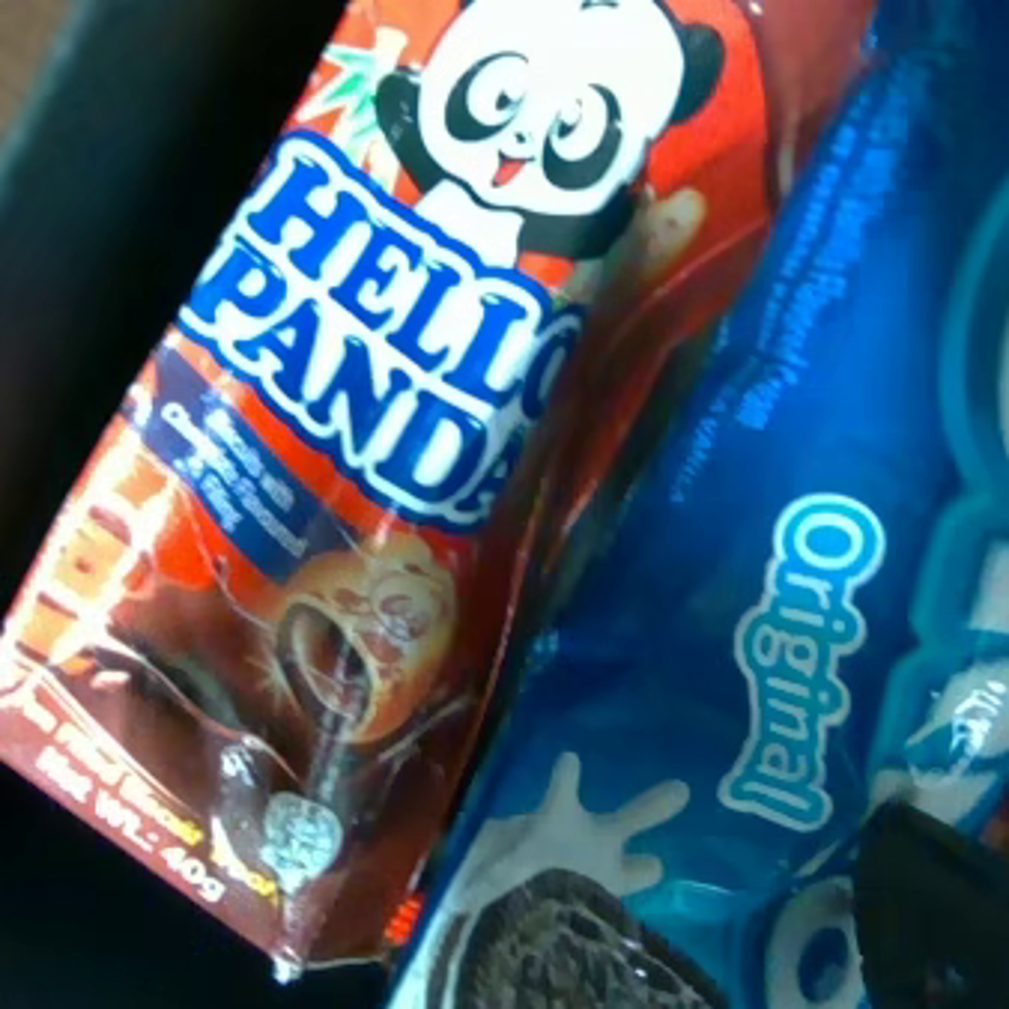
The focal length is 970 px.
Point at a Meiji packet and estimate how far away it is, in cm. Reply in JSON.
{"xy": [532, 153], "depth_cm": 9.8}
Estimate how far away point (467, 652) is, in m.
0.111
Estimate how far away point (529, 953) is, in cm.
9.9
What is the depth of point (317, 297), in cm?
10.7
